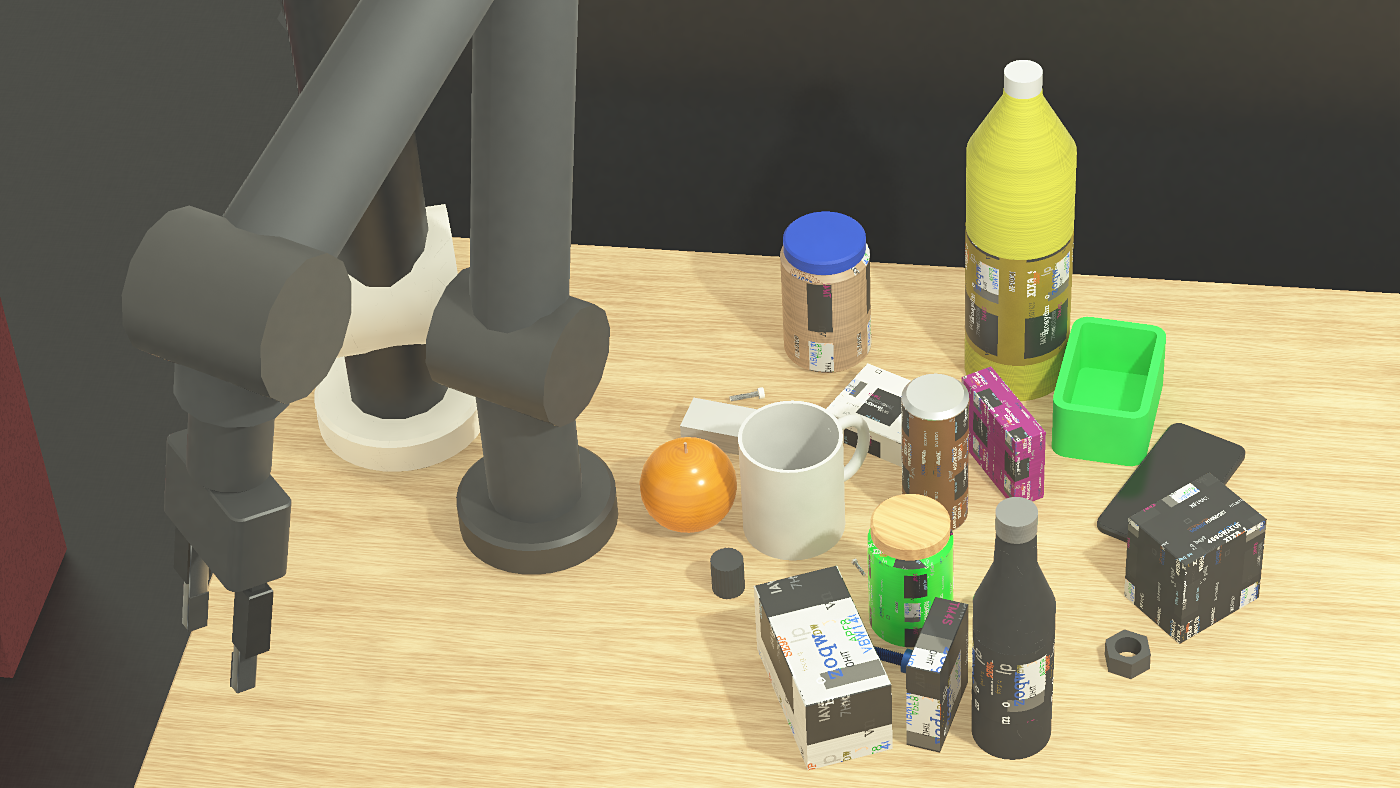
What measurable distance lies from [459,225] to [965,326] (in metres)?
0.65

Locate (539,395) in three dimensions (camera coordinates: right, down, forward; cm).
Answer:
(-12.1, 0.1, 237.5)

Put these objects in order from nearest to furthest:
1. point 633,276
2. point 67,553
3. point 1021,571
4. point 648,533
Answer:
point 1021,571 < point 648,533 < point 633,276 < point 67,553

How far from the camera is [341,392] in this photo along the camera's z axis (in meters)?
2.63

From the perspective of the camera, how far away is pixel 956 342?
2.69 meters

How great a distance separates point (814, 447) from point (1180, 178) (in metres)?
0.57

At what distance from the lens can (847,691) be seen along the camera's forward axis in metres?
2.31

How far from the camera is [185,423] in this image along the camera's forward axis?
405.3cm

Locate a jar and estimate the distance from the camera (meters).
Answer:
[907, 565], 2.369 meters

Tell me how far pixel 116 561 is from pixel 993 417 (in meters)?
1.67

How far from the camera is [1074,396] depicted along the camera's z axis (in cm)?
263.2

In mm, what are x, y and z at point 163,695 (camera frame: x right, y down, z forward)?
(-633, 356, 3703)

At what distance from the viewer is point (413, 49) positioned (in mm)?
2061

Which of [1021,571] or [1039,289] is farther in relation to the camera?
[1039,289]

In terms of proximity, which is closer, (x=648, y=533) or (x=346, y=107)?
(x=346, y=107)

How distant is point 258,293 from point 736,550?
2.149ft

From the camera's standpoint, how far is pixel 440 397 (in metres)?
2.62

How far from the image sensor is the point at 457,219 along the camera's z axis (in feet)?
10.09
